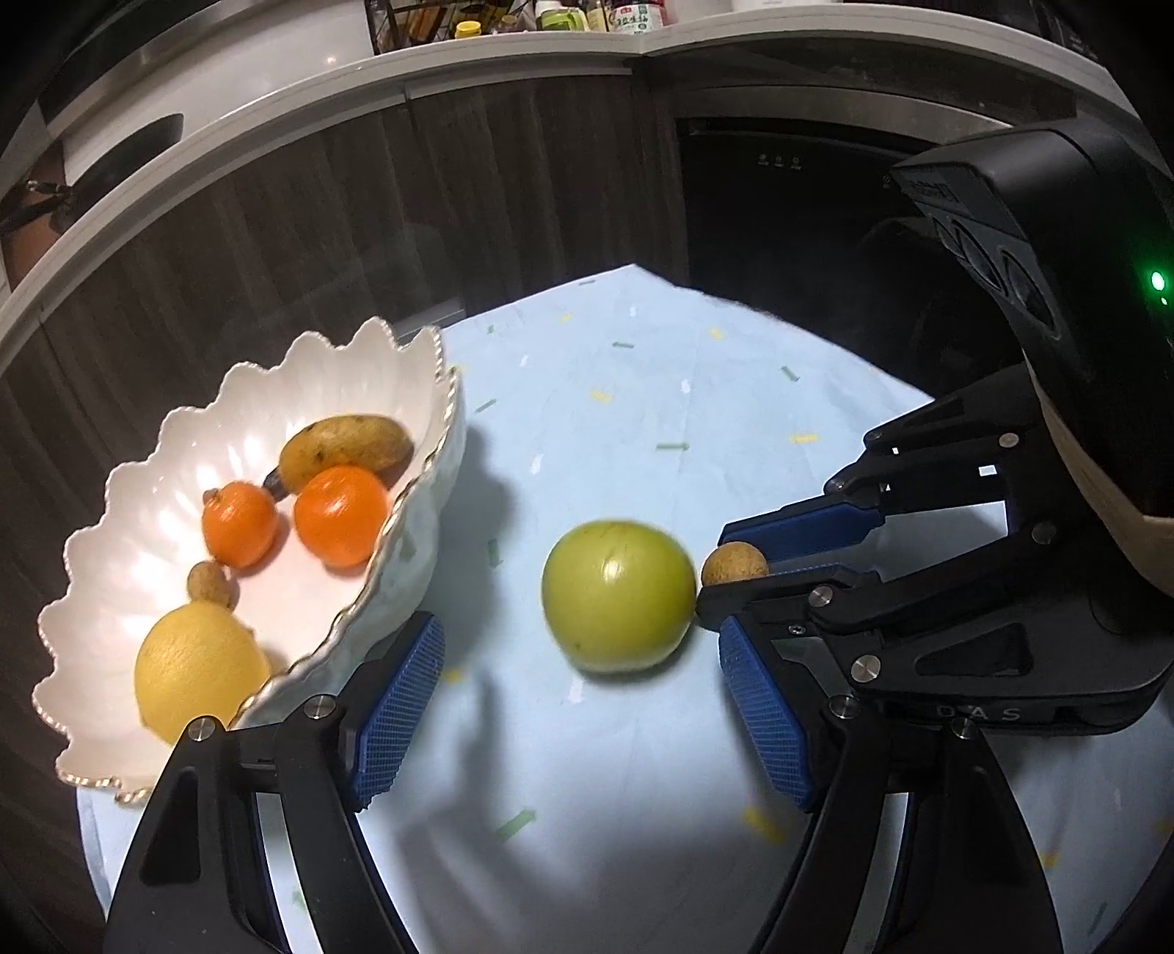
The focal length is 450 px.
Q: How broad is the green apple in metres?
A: 0.045 meters
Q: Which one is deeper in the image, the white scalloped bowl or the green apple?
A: the white scalloped bowl
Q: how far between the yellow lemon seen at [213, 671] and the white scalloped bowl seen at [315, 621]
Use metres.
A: 0.061 meters
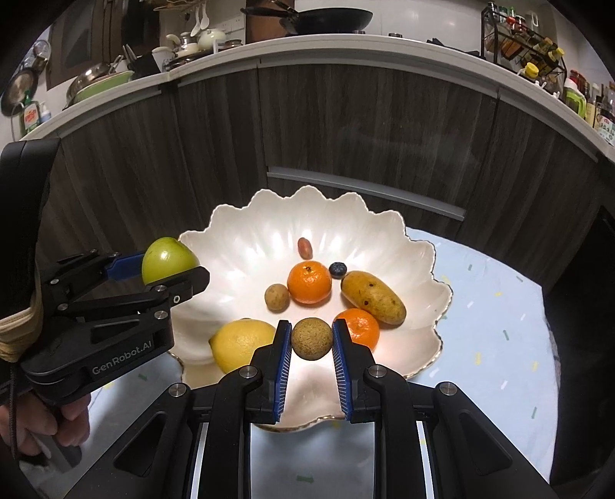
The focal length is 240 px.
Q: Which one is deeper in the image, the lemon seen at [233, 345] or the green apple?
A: the lemon
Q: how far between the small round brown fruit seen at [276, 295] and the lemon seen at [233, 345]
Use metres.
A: 0.078 meters
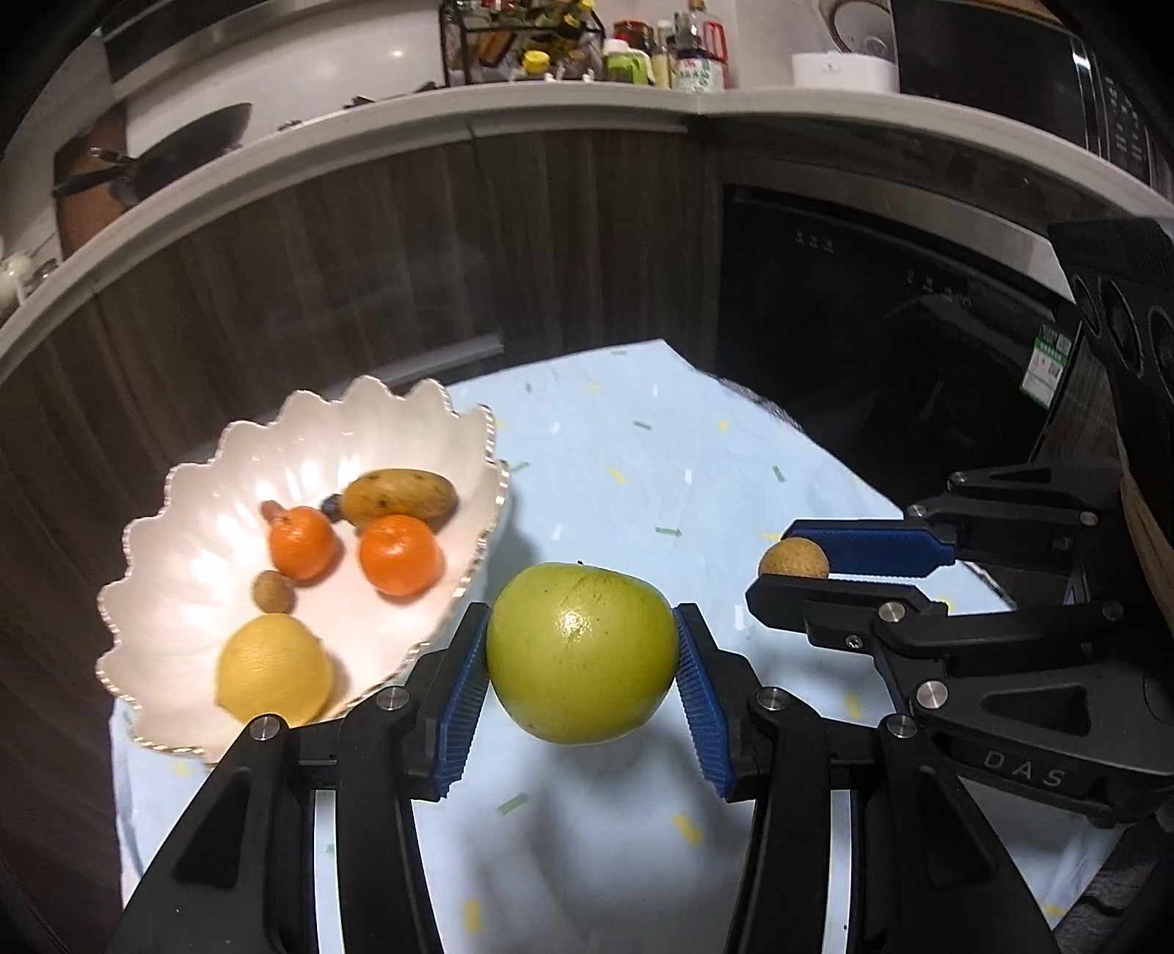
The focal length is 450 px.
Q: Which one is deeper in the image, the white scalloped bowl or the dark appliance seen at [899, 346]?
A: the dark appliance
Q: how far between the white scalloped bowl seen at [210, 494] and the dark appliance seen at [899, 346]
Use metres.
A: 0.761 meters
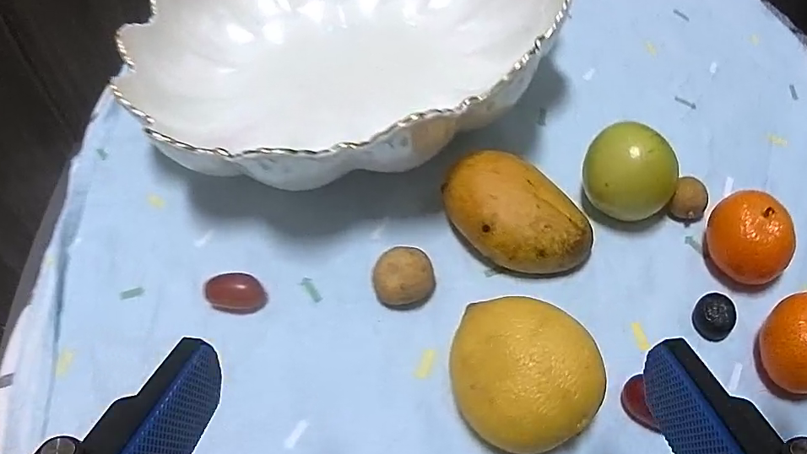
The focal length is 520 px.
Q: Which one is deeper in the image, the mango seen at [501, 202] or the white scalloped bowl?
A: the white scalloped bowl
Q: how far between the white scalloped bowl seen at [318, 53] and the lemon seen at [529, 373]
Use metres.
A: 0.275 meters
